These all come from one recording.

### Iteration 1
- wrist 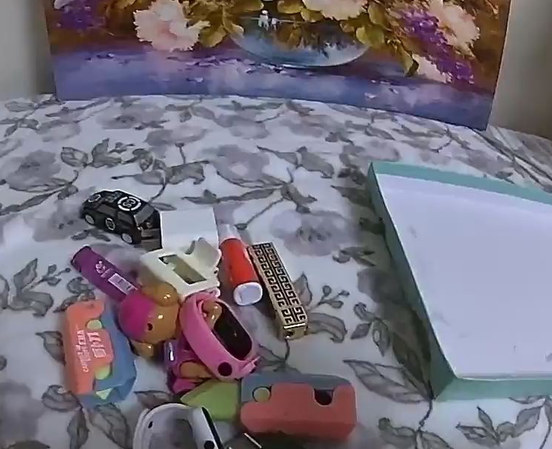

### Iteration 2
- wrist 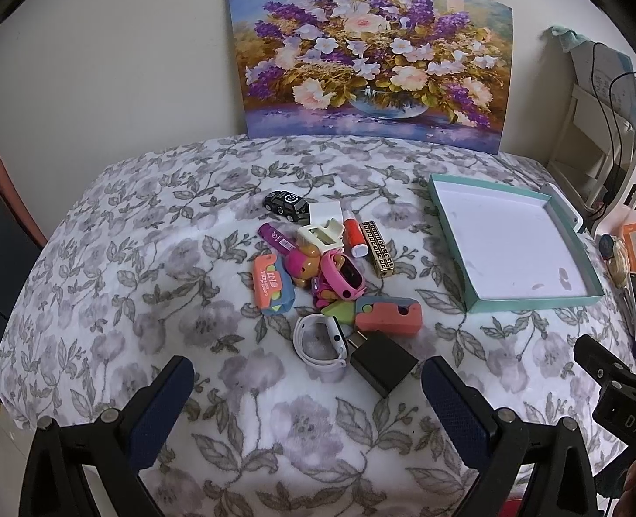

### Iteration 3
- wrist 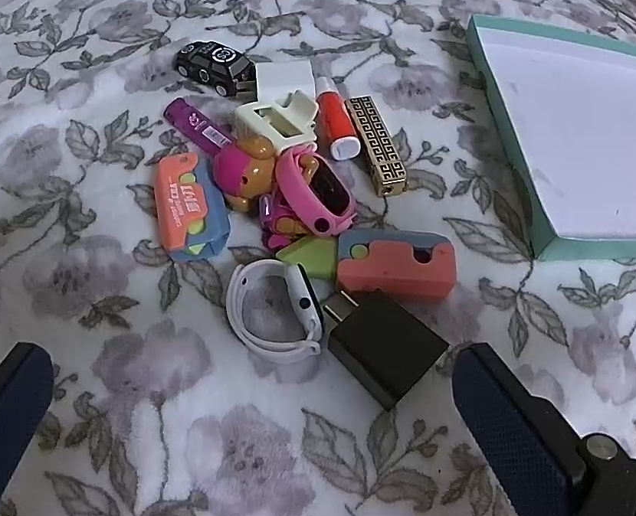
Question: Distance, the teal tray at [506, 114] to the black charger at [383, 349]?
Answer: My estimate is 7.7in.

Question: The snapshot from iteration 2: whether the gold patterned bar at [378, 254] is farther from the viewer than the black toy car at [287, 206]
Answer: Nope.

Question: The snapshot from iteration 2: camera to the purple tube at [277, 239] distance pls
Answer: Approximately 13.4in.

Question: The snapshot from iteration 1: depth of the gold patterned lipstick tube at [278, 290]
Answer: It's 12.5in away.

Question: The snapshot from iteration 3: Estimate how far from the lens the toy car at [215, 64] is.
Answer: Depth: 13.0in.

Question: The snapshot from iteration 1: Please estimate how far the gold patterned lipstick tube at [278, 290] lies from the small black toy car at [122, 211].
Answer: It's about 5.4in.

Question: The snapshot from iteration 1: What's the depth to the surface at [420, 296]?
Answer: 12.2in from the camera.

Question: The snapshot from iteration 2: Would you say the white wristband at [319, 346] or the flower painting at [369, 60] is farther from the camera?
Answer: I think the flower painting.

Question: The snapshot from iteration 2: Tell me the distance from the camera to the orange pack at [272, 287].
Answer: Roughly 11.1in.

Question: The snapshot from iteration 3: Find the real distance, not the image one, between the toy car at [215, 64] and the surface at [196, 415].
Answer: 9.8in

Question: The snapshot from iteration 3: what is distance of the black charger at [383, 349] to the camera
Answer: I'd say 9.2in.

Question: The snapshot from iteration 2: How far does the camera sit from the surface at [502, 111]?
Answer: Looks like 17.1in.

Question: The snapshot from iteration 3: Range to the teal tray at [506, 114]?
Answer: Roughly 12.3in from the viewpoint.

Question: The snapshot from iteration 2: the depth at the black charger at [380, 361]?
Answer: Looks like 8.7in.

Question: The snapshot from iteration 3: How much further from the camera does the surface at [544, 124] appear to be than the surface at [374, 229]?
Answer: Approximately 2.6in.

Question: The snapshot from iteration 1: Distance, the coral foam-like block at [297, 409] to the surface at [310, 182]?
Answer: Around 9.8in, point to point.

